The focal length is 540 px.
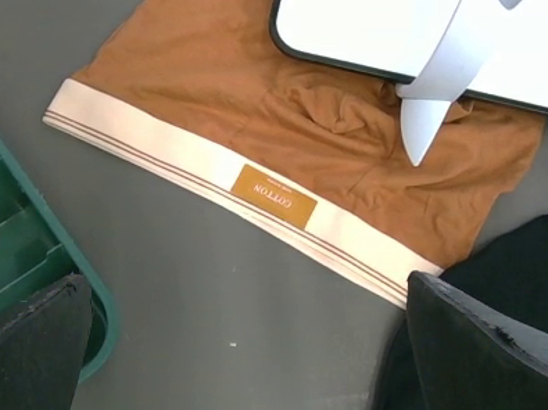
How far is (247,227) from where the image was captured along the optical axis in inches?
14.75

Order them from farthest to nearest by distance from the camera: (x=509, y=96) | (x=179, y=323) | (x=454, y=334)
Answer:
(x=509, y=96), (x=179, y=323), (x=454, y=334)

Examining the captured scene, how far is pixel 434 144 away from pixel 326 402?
0.193m

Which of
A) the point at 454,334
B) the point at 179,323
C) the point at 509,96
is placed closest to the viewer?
the point at 454,334

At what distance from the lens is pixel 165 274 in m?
0.357

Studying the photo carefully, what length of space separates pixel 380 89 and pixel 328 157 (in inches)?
2.55

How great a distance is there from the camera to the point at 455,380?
11.4 cm

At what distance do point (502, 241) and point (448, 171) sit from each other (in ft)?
0.209

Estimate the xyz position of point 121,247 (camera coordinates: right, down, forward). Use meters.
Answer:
(-0.102, 0.028, 0.358)

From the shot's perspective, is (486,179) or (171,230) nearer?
(171,230)

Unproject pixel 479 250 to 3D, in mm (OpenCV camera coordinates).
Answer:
(147, 33, 398)

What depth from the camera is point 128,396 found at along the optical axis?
33.1cm

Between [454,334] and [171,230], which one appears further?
[171,230]

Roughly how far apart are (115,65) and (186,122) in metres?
0.067

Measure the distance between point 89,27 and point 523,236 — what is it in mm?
355

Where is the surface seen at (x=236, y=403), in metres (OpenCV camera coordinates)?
(-0.024, 0.126, 0.340)

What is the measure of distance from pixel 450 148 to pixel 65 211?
0.272m

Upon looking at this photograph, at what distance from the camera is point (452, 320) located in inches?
4.56

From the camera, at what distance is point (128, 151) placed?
0.375m

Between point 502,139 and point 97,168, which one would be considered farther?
point 502,139

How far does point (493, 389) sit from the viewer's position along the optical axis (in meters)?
0.097

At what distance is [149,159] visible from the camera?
0.376m

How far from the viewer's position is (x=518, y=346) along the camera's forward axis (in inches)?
3.69
